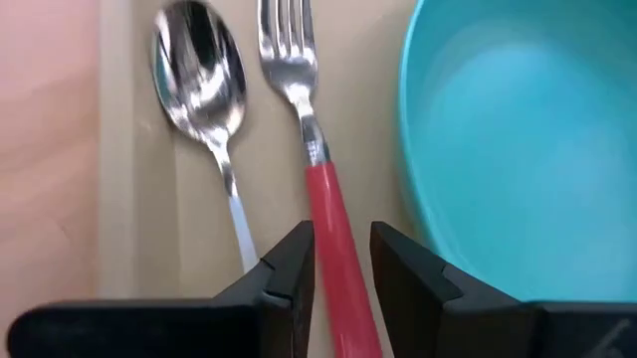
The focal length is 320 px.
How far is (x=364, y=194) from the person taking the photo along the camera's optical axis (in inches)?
6.37

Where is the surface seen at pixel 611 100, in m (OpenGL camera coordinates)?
(0.188, 0.052, -0.206)

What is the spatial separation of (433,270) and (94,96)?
0.509 ft

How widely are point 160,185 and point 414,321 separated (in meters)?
0.11

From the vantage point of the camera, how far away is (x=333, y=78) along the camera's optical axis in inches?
6.80

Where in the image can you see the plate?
(518,149)

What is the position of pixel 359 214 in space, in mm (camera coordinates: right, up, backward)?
(19, -16, -159)

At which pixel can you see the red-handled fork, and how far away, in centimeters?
(304, 119), 15.1 centimeters

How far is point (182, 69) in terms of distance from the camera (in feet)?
0.46

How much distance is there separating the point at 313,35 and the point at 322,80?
0.02 meters

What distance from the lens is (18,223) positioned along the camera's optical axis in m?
0.12

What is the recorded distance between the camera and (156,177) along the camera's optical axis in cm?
13.3

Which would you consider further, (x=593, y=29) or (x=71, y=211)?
(x=593, y=29)

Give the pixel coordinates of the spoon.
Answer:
(199,70)

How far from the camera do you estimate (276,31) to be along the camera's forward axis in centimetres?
15.8

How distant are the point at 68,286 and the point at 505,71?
24.1 cm

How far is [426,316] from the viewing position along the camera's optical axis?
0.06 m

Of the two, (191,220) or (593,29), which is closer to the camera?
(191,220)

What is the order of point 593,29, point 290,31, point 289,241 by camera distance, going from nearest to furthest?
point 289,241 < point 290,31 < point 593,29

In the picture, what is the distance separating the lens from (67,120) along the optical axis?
13.7cm
